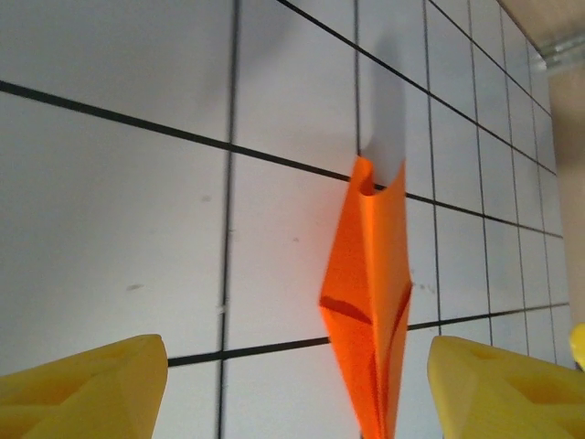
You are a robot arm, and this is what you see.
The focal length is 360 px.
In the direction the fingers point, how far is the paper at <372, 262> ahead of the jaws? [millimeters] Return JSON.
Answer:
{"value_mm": 101}
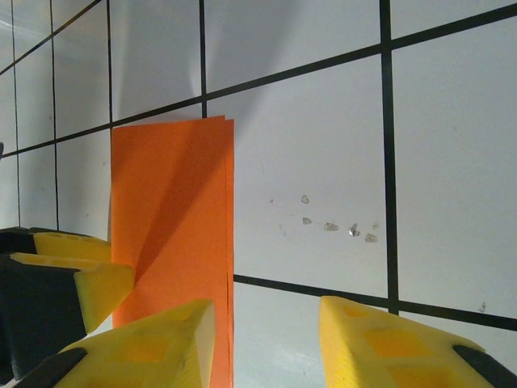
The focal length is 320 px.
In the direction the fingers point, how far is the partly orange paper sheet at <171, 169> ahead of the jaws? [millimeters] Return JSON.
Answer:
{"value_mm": 110}
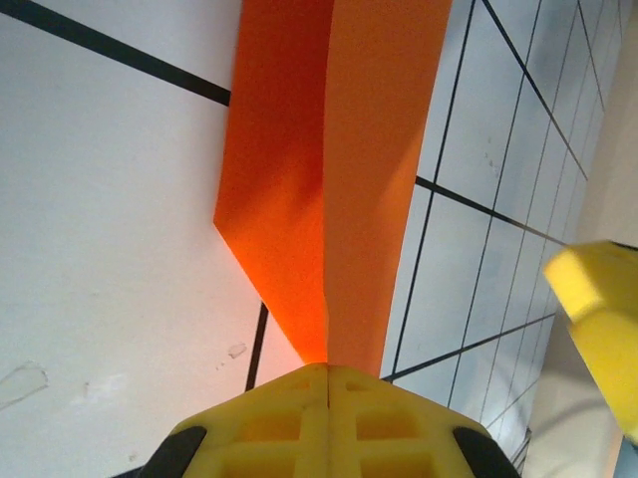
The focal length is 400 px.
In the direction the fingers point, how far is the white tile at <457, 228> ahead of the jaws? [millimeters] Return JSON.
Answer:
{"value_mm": 142}
